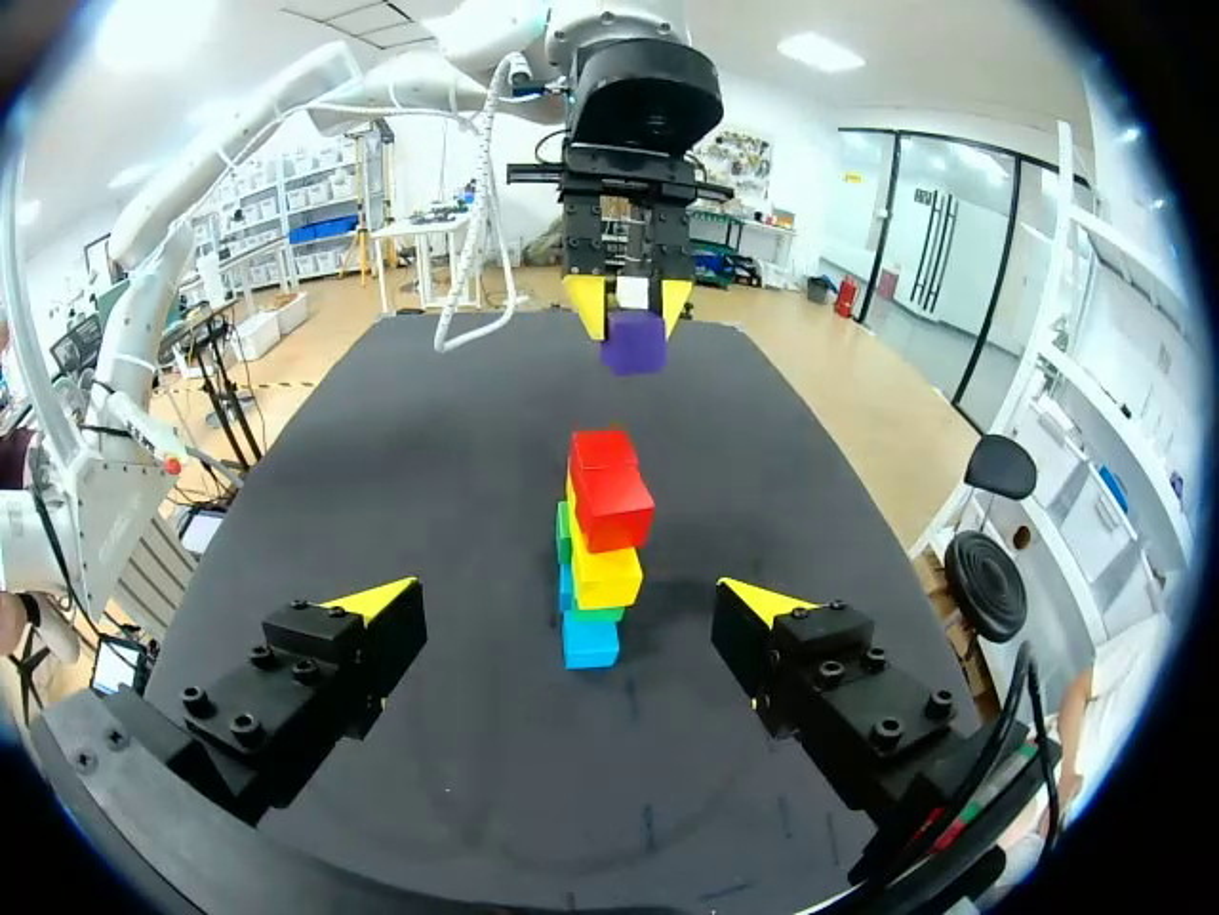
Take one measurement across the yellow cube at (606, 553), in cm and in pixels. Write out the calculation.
Physical size: about 3.3 cm
Edge pixels: (571, 556), (636, 552)
Apparent size = sqrt((636 - 571)^2 + (556 - 552)^2) = 65 px
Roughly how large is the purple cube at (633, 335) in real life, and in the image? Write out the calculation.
Physical size: about 3.5 cm
Edge pixels: (633, 311), (633, 374)
Apparent size = 374 - 311 = 63 px
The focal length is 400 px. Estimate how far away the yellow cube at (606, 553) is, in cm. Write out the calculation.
Depth = focal length * physical size / apparent size = 400 * 3.3 / 65 = 20.3 cm
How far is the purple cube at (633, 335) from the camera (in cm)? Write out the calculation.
Depth = focal length * physical size / apparent size = 400 * 3.5 / 63 = 22.2 cm
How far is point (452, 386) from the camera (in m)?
0.477
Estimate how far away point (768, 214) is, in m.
3.759
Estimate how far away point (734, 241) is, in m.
3.849
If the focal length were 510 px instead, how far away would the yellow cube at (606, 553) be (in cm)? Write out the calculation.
Depth = focal length * physical size / apparent size = 510 * 3.3 / 65 = 25.9 cm
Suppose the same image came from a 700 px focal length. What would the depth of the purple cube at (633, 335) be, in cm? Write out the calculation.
Depth = focal length * physical size / apparent size = 700 * 3.5 / 63 = 38.9 cm
